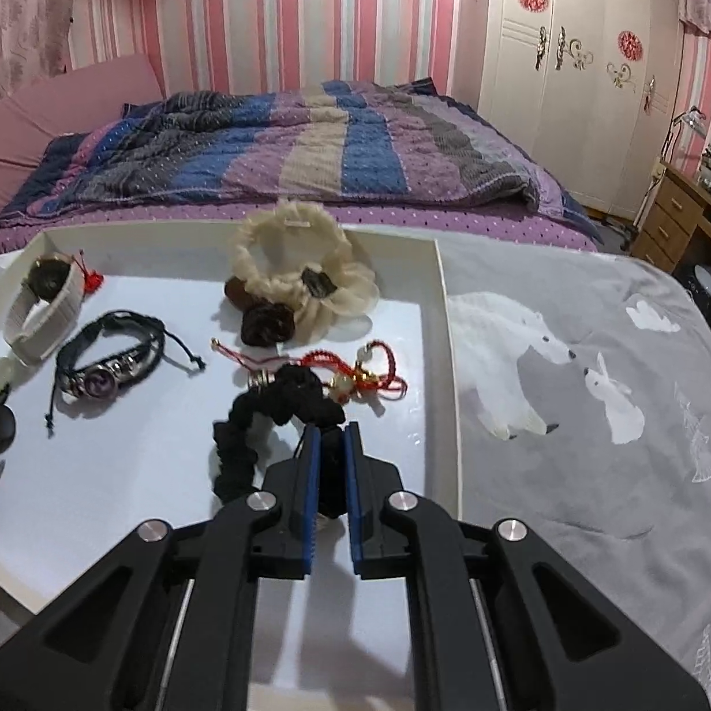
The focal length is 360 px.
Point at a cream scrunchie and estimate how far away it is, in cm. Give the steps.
Location: (299, 259)
Opposite edges: (268, 301), (344, 230)
Apparent size = sqrt((344 - 268)^2 + (301 - 230)^2) = 104 px
Real size: about 5.9 cm
Depth = focal length * real size / apparent size = 360 * 5.9 / 104 = 20.4 cm
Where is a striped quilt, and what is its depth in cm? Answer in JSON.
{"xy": [299, 146], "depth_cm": 101.0}
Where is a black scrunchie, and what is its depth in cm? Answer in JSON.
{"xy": [243, 441], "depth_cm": 13.9}
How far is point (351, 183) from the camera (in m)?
0.829
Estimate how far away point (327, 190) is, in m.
0.827
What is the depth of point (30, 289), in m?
0.192
